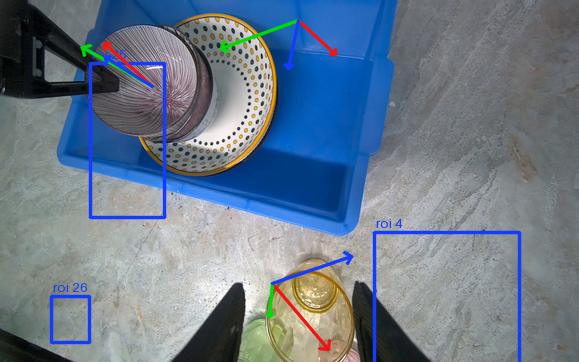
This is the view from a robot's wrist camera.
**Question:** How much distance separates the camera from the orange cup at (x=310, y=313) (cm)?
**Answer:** 27.3 cm

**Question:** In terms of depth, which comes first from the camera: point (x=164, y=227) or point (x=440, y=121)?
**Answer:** point (x=440, y=121)

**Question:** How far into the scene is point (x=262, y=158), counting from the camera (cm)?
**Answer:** 30.3 cm

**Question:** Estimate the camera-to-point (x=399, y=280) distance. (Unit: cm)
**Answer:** 26.3 cm

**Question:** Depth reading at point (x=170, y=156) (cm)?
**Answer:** 27.5 cm

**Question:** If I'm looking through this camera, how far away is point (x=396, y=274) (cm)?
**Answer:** 26.4 cm

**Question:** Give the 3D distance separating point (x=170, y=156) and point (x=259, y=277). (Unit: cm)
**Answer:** 19.9 cm

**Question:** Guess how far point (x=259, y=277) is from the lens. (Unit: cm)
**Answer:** 29.0 cm

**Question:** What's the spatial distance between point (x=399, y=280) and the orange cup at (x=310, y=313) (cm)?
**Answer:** 12.3 cm

